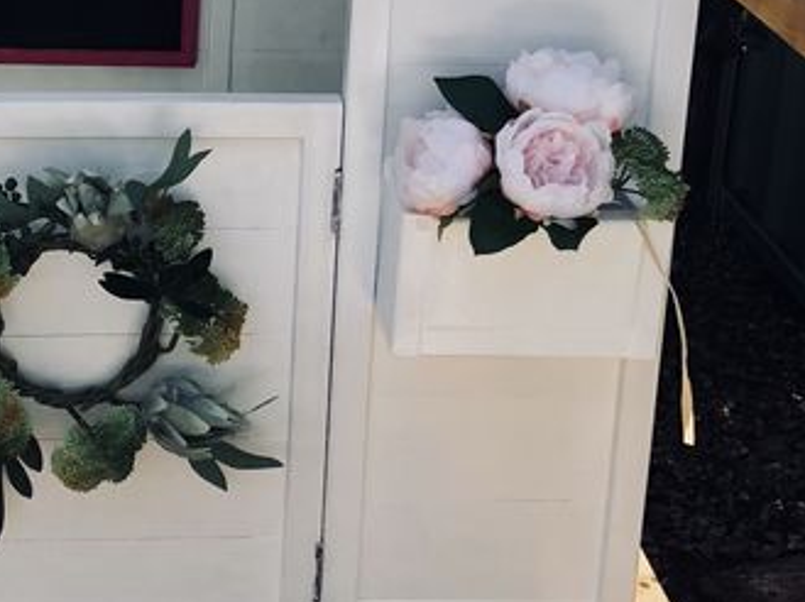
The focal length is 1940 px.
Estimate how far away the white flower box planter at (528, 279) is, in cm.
257.0
